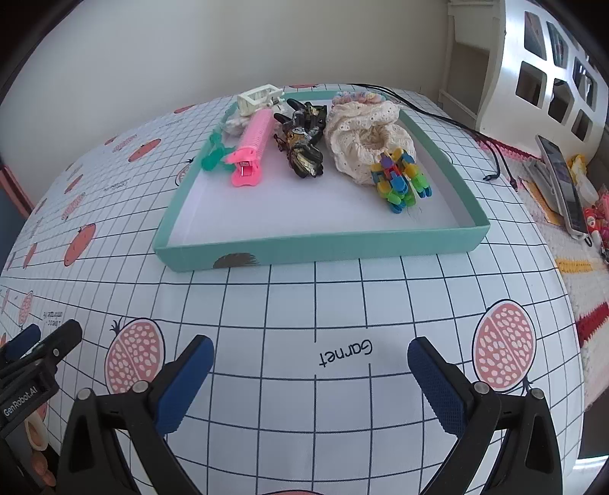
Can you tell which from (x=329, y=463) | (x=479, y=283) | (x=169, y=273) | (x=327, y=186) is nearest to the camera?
(x=329, y=463)

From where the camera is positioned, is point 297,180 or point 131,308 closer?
point 131,308

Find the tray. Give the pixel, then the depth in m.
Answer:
[323, 247], 0.138 m

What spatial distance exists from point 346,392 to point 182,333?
0.106m

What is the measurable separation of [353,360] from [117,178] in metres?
0.419

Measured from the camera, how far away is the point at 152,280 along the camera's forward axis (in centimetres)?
15.5

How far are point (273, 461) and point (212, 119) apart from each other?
1.520ft

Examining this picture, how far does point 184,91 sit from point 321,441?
0.754 metres

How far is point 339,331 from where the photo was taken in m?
0.129

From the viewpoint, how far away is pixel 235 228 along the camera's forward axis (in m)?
0.173

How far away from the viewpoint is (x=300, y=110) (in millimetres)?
201

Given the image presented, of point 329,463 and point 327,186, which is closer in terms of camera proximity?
point 329,463

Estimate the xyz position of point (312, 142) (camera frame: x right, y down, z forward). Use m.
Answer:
(0.003, -0.116, 0.194)

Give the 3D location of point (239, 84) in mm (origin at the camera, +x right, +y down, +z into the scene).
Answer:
(-180, -477, 447)

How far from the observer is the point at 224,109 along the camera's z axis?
1.160 ft

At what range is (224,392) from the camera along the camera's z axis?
112 millimetres

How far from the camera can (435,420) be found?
95 millimetres

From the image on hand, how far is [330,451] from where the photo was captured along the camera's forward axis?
93 millimetres
